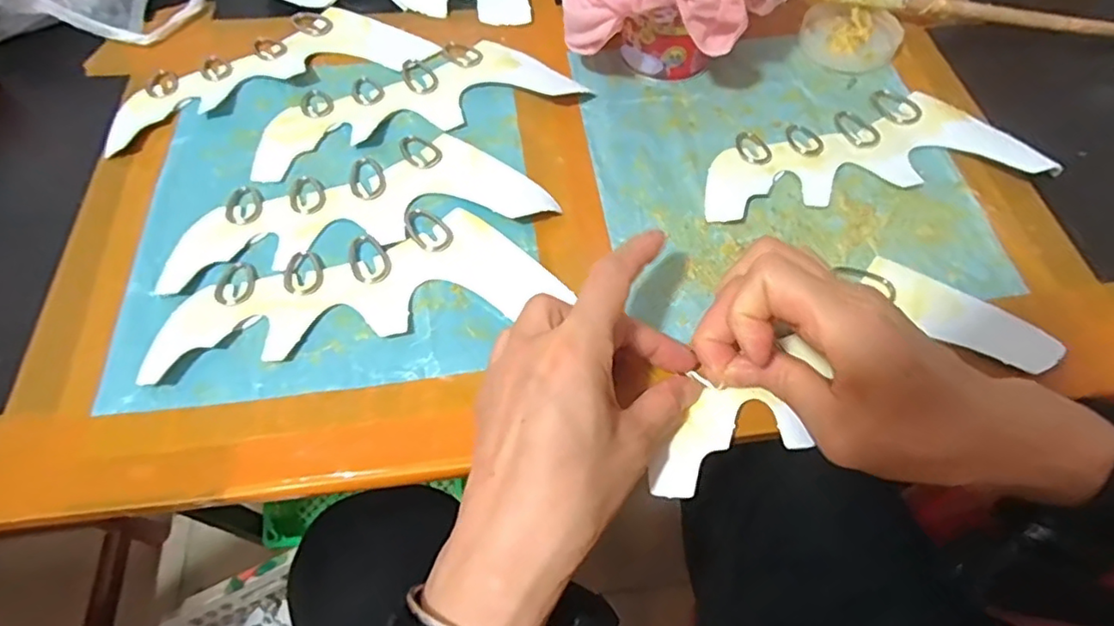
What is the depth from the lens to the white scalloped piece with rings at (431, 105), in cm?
40.3
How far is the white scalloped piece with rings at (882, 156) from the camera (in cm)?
37.8
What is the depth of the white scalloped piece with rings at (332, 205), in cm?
35.5
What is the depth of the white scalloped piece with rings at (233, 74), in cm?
41.8
